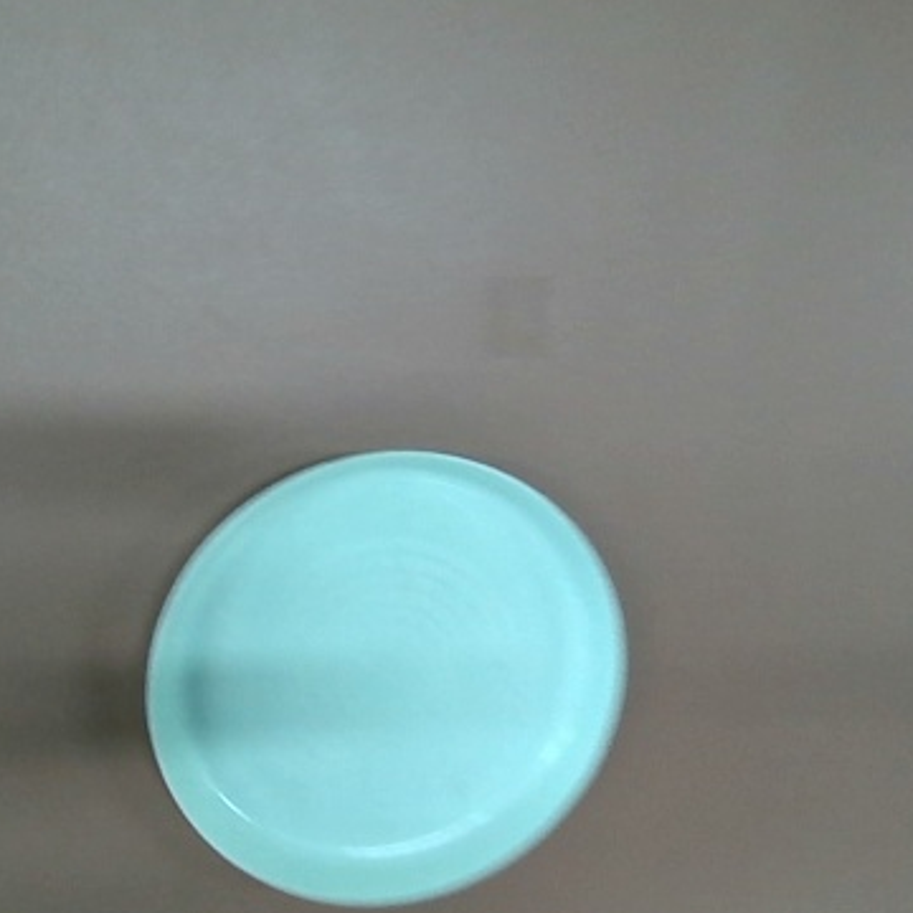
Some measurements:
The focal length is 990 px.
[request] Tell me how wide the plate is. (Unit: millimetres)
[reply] 191
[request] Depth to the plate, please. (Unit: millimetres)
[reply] 390
